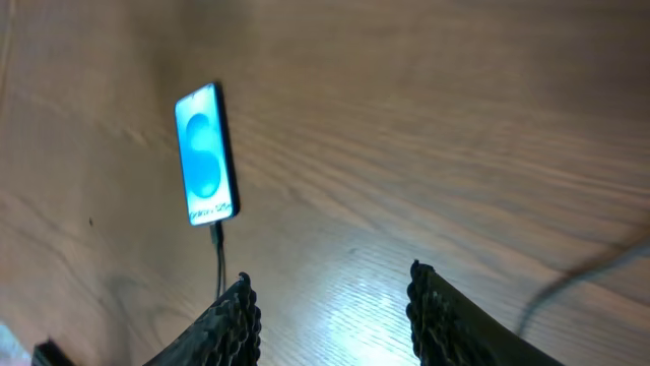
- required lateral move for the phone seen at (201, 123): Left
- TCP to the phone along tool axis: 305mm
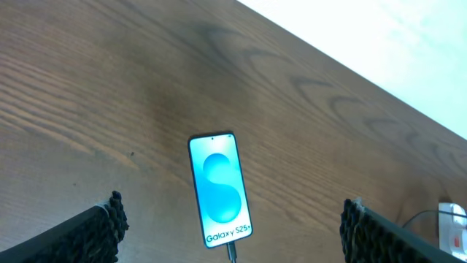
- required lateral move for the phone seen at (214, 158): Left
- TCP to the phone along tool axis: 230mm
